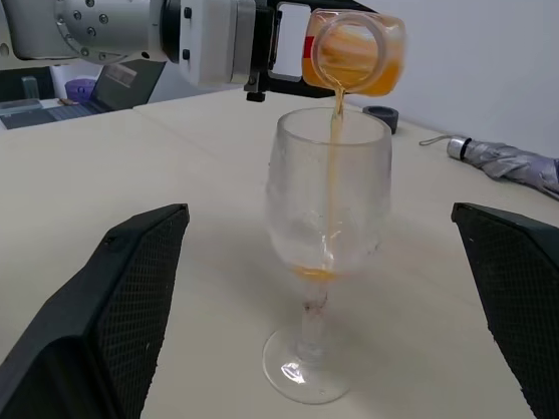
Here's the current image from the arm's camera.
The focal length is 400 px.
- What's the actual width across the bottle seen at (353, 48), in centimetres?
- 4.6 cm
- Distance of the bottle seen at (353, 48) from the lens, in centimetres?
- 17.9 cm
